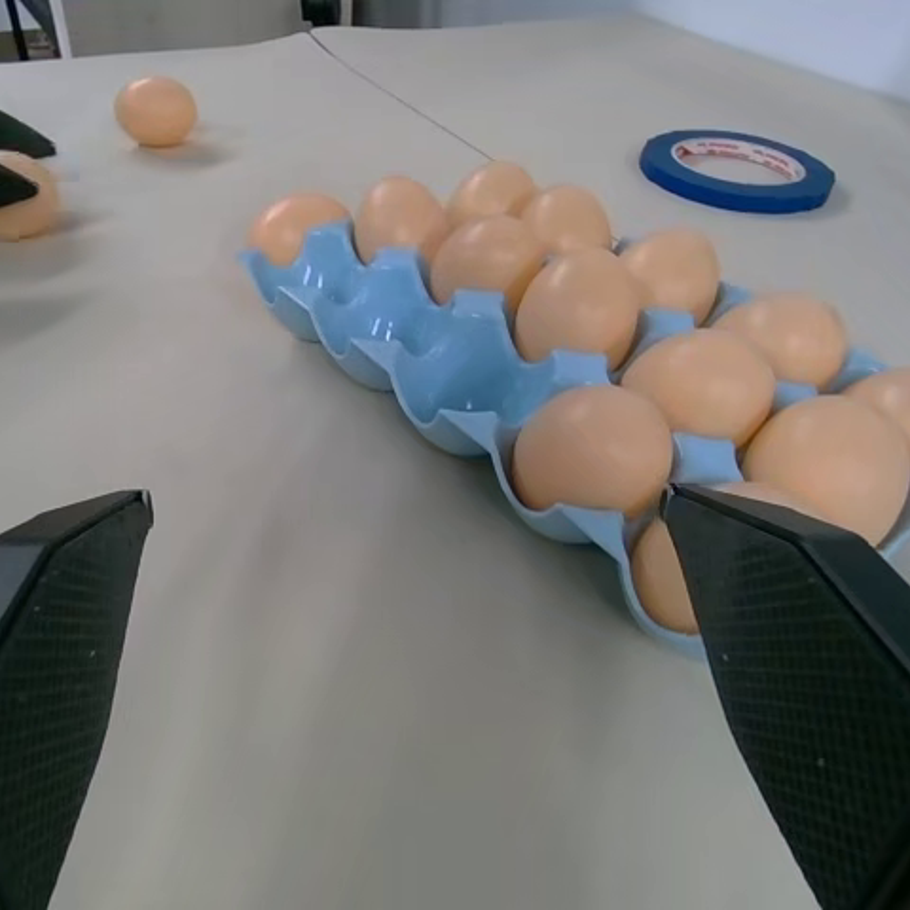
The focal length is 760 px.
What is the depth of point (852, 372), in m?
0.25
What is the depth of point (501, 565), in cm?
22.7
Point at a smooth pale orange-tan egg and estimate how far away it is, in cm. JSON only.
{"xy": [596, 450], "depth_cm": 20.5}
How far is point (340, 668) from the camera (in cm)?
19.5
